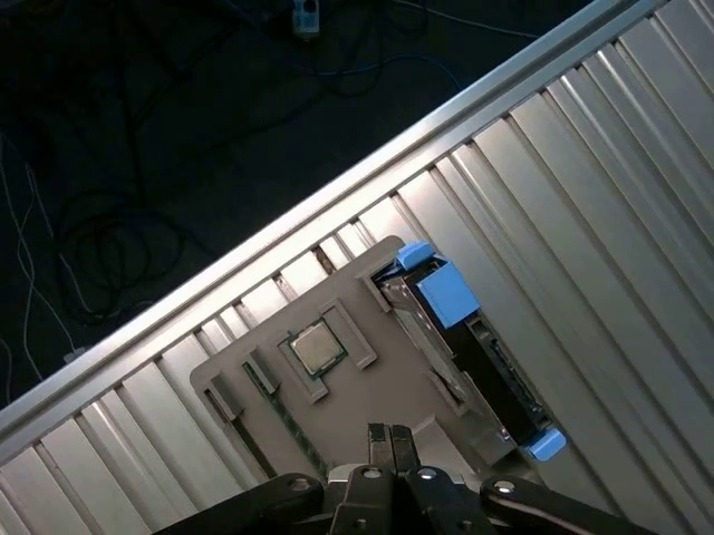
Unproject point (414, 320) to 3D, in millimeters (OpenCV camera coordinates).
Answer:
(34, 28, 259)

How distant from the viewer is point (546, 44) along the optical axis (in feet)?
1.240

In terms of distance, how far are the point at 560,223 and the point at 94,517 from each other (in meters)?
0.458

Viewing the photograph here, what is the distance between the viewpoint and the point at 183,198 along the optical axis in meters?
1.169

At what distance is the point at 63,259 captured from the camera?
3.859 ft

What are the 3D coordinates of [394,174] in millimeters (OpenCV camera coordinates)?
(32, -84, 374)

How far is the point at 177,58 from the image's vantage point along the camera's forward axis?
1176mm

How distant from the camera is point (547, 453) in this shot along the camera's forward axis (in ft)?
0.662

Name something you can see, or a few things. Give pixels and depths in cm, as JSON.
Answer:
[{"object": "disk", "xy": [474, 347], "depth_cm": 21.4}]

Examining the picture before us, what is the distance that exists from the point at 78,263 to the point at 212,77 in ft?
2.023

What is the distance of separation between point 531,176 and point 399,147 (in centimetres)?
11.5

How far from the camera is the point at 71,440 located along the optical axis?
0.357 m

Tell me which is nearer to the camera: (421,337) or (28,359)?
(421,337)

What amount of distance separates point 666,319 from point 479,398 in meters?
0.256

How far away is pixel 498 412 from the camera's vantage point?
0.699 ft

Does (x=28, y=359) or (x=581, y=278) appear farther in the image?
(x=28, y=359)

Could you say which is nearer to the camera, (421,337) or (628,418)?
(421,337)

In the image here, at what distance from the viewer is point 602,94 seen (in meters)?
0.380
